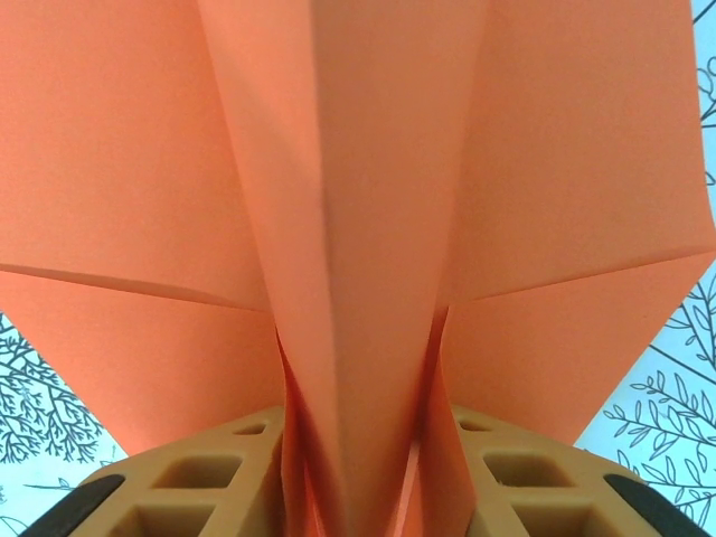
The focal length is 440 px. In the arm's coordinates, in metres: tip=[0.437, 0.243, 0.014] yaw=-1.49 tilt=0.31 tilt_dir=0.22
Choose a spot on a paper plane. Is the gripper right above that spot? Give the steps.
Paper plane: pixel (369, 223)
Where the gripper would land: (361, 428)
Offset right in the picture: about 0.003 m
Offset up in the picture: about 0.044 m
Picture right, in the arm's axes = (cos(yaw), sin(yaw)) = (cos(-1.49), sin(-1.49)) = (0.081, -0.997)
Picture up, in the arm's axes = (-sin(yaw), cos(yaw)) = (0.997, 0.081)
Move = offset right * picture right + offset up * picture up = 0.003 * (0.081, -0.997) + 0.044 * (0.997, 0.081) = (0.044, 0.001) m
New position = tip + move = (0.437, 0.243) + (0.044, 0.001) = (0.481, 0.244) m
Length of the move = sqrt(0.044^2 + 0.001^2) = 0.044 m
Lined up (within 0.02 m)? 0.044 >= 0.02, so no
